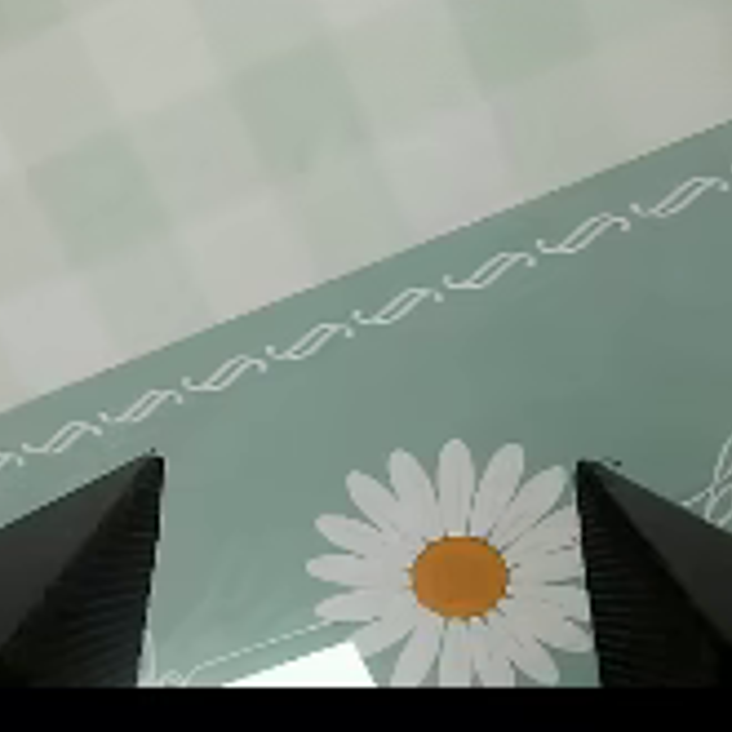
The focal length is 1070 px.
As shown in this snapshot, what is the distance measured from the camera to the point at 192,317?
387 millimetres

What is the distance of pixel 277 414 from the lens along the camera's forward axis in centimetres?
39.8

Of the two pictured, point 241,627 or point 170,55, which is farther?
point 241,627

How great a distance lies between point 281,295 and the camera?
382 millimetres

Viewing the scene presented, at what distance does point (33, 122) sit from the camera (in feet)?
1.196

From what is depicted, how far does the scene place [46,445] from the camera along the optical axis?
0.409 m

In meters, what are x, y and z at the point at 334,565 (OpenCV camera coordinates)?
(-0.012, 0.078, 0.421)

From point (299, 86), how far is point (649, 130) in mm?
118

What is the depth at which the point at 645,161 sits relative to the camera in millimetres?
357

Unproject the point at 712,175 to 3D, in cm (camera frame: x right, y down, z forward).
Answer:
(11.7, -6.5, 35.8)

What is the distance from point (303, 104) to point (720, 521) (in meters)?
0.220

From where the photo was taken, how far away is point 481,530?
16.19 inches

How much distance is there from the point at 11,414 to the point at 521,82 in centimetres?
22.4

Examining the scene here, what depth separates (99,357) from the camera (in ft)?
1.294

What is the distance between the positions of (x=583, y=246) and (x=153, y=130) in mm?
154

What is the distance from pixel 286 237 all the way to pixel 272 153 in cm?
3.0

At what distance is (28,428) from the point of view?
40.7cm

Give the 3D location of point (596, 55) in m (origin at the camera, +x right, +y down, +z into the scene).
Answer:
(0.076, -0.102, 0.346)

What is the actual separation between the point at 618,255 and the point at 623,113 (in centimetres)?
4.9

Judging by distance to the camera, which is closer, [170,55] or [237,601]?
[170,55]
